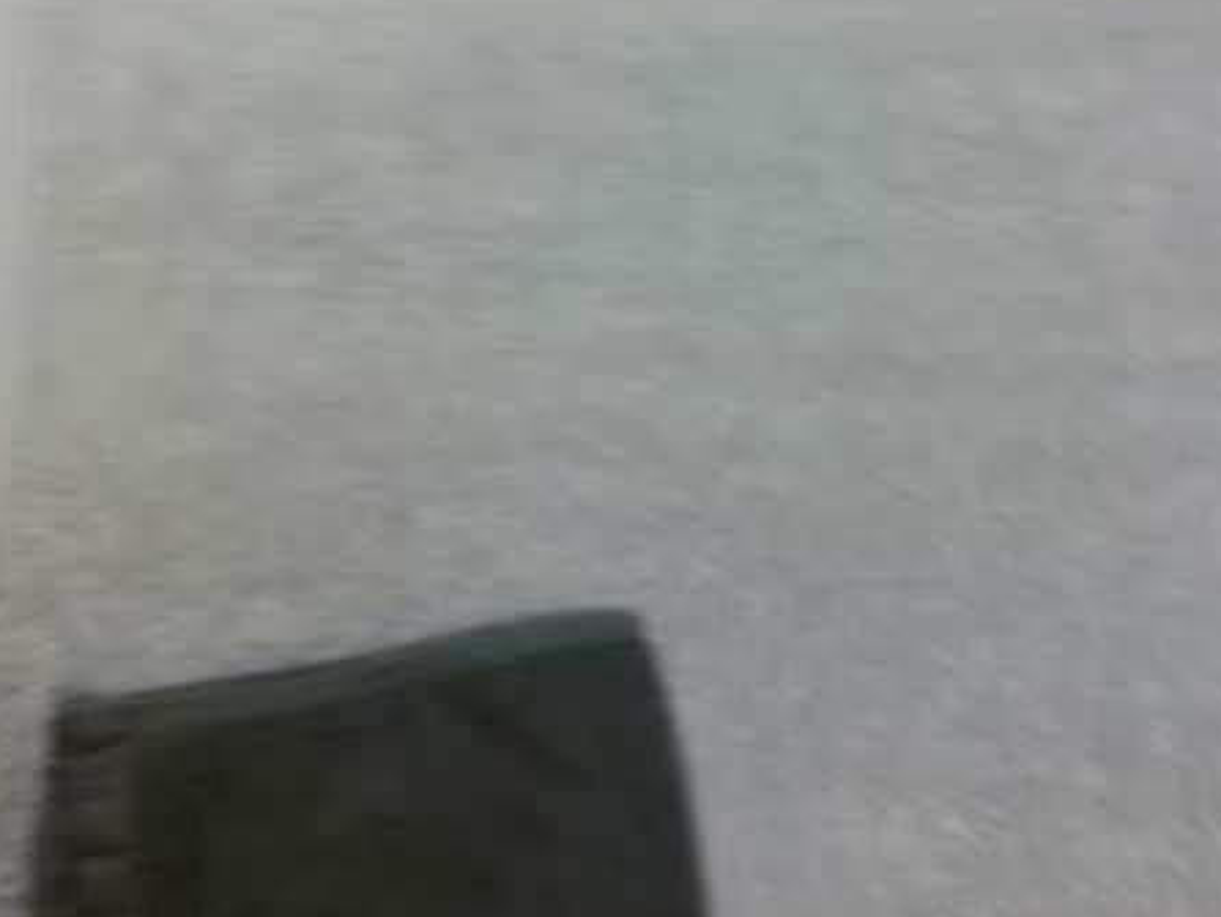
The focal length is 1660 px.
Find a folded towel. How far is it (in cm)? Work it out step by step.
Location: (387, 841)
Edges: (45, 821), (688, 821)
Apparent size = 688 - 45 = 643 px
Physical size ≈ 13.8 cm
Distance = focal length · physical size / apparent size = 1660 · 13.8 / 643 = 35.6 cm
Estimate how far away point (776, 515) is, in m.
0.417
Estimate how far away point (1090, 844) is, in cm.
40.1
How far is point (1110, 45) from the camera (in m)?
0.477
